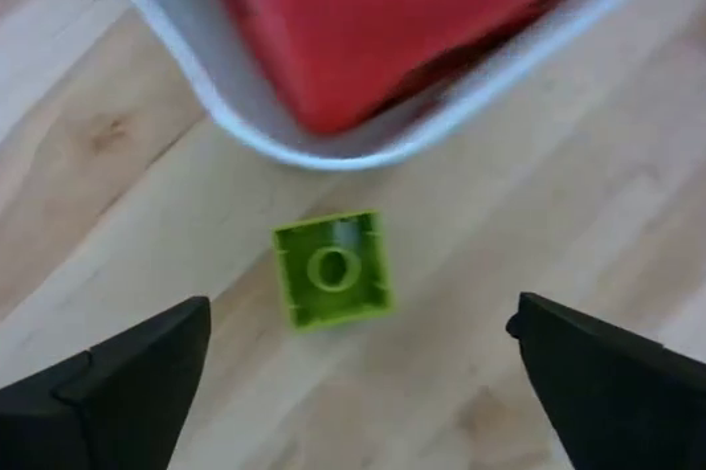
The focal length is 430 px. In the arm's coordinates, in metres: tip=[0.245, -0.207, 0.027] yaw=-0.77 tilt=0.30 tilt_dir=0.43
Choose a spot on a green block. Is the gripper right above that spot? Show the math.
Green block: pixel (333, 264)
Spot straight below the gripper: (348, 294)
Error right in the picture: about -0.005 m
Error up in the picture: about 0.009 m
Picture right, in the arm's axes = (cos(yaw), sin(yaw)) = (cos(-0.77), sin(-0.77)) = (0.718, -0.696)
Picture up, in the arm's axes = (-sin(yaw), cos(yaw)) = (0.696, 0.718)
Move = error right * picture right + error up * picture up = -0.005 * (0.718, -0.696) + 0.009 * (0.696, 0.718) = (0.003, 0.010) m
Target = tip + move = (0.245, -0.207) + (0.003, 0.010) = (0.248, -0.197) m
Length of the move = sqrt(0.003^2 + 0.010^2) = 0.010 m
Lined up (within 0.02 m)? 0.010 < 0.02, so yes
